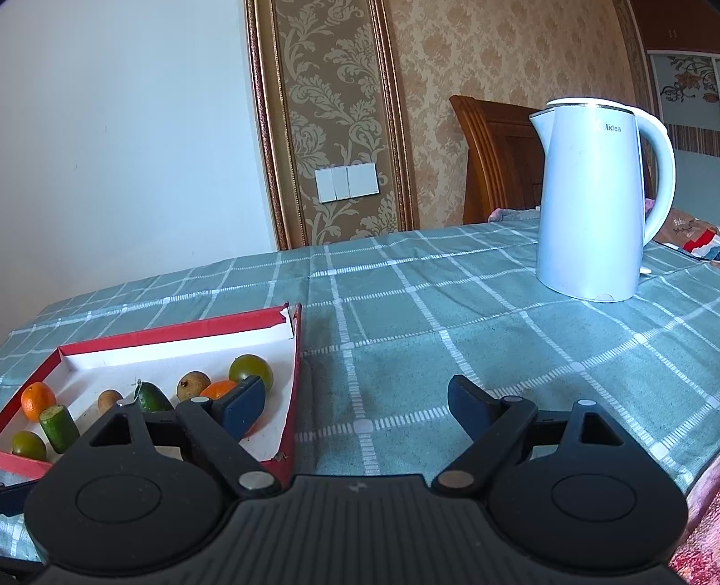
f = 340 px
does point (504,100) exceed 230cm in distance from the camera No.
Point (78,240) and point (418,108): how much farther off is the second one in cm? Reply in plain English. It's 25.6cm farther away.
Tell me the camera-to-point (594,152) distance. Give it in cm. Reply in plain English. Maybe 27.7cm.
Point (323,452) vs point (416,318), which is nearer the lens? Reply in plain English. Point (323,452), it seems.
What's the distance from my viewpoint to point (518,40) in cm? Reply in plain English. Somewhere near 101.8cm.
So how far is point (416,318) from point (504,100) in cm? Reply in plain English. 116.7cm or so.
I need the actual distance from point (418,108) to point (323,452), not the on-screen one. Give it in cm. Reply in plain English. The distance is about 103.8cm.
